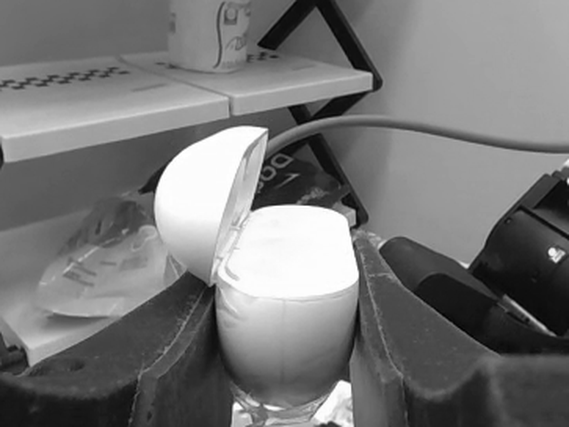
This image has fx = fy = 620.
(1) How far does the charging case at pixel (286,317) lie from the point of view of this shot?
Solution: 9.9 centimetres.
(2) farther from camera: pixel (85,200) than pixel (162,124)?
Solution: Yes.
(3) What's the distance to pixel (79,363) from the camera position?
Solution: 7.9 centimetres.
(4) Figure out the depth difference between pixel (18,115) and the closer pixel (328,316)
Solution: 45.6 centimetres.
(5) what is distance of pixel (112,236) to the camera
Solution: 64.5 centimetres.
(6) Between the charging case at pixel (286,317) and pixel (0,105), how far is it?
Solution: 56.5 centimetres.
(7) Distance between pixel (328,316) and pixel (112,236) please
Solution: 57.3 centimetres.
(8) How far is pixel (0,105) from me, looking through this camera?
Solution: 58.3 centimetres.
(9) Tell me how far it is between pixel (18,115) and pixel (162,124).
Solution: 12.7 centimetres.
